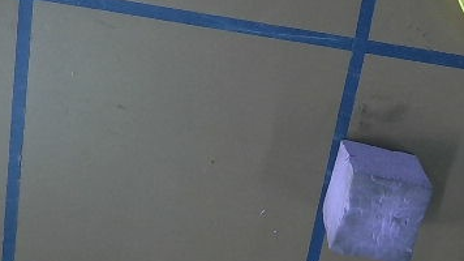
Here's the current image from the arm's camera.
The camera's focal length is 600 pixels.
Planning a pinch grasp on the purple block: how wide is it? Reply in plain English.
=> Roughly 7.4 centimeters.
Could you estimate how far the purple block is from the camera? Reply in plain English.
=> Roughly 40.9 centimeters.
